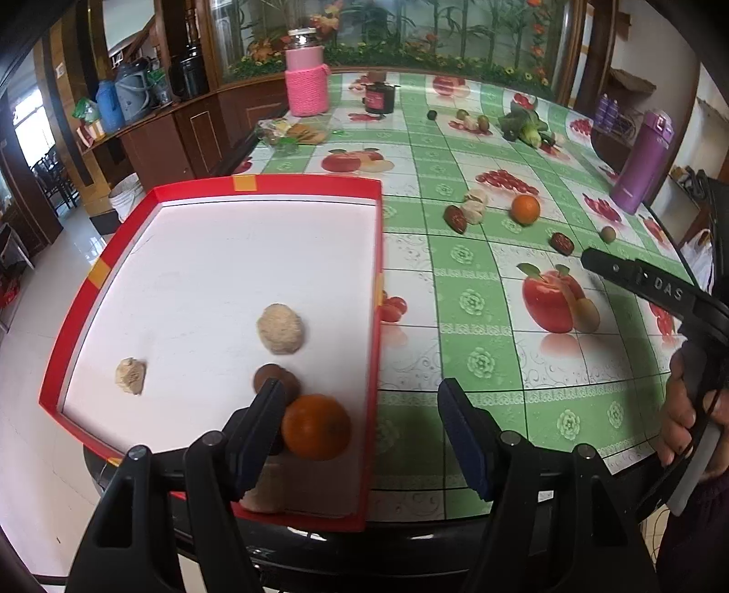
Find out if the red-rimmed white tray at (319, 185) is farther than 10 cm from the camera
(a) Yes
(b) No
a
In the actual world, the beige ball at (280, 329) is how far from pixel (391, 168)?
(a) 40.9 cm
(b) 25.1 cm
b
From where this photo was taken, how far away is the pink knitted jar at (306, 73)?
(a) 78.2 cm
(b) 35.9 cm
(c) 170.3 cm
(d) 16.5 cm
b
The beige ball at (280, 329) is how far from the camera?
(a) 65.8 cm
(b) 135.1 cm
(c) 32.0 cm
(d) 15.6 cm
d
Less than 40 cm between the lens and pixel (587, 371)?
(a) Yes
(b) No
a
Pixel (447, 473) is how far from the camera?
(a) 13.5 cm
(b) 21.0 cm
a
